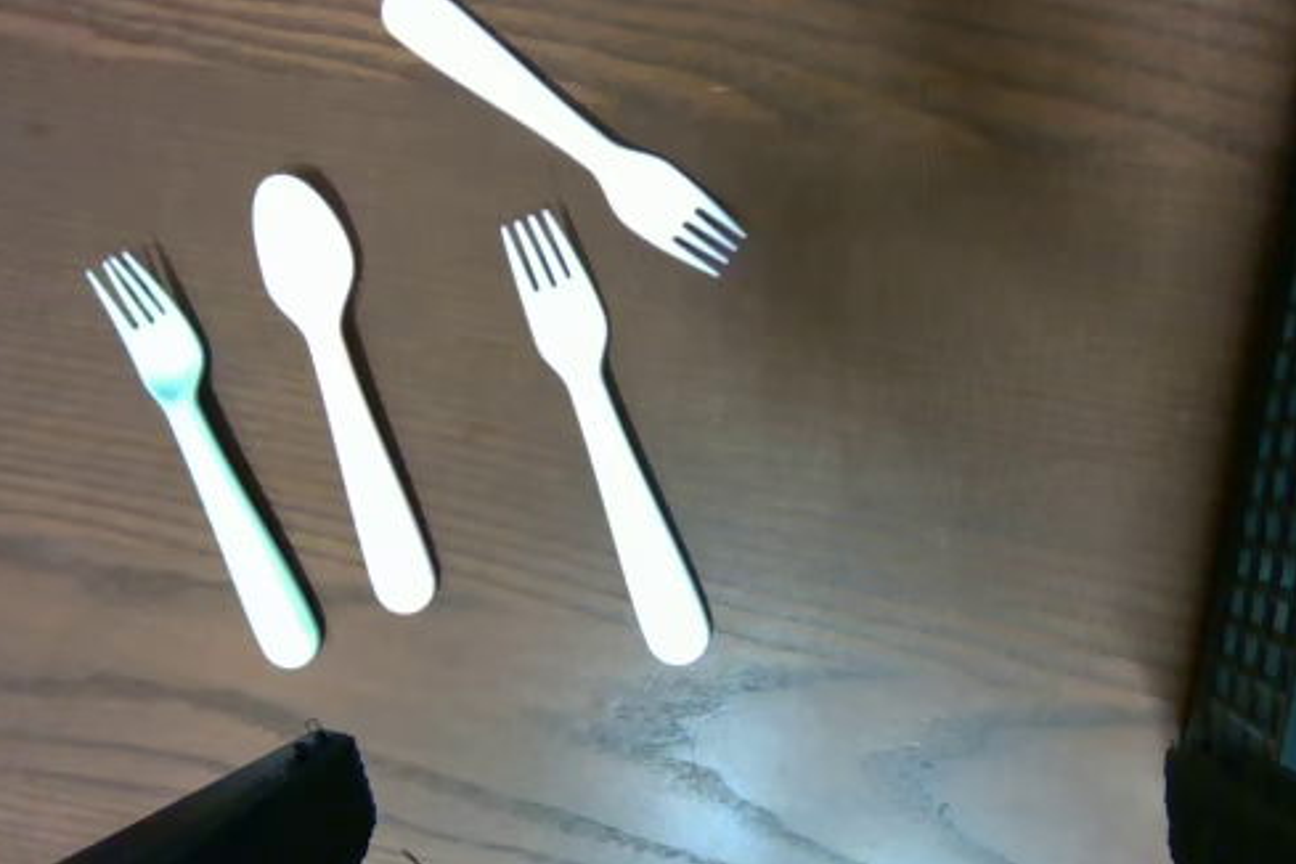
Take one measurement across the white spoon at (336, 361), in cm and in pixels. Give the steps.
Physical size: about 16.5 cm
Endpoints: (283, 175), (408, 614)
Size in the image = sqrt((408 - 283)^2 + (614 - 175)^2) = 456 px
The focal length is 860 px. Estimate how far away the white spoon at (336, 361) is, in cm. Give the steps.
Depth = focal length * physical size / size in the image = 860 * 16.5 / 456 = 31.1 cm
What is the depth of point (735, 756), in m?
0.30
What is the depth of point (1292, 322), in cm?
26.3
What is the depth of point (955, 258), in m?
0.29
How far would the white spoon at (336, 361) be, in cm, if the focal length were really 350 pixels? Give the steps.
Depth = focal length * physical size / size in the image = 350 * 16.5 / 456 = 12.7 cm
